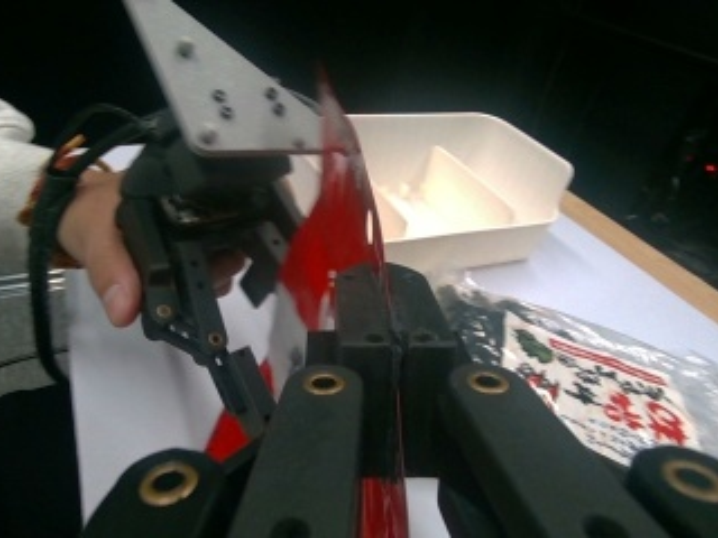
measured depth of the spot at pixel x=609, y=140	1699mm
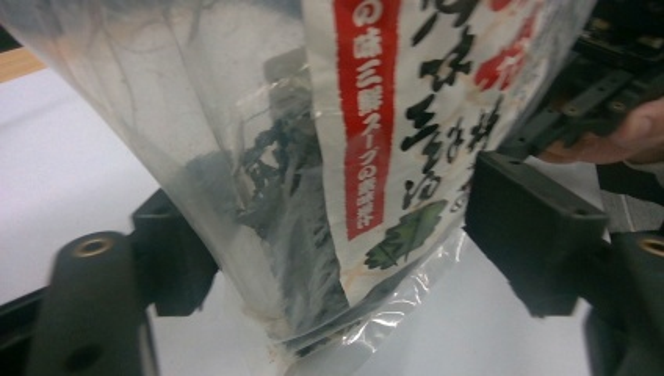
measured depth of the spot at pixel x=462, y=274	225mm
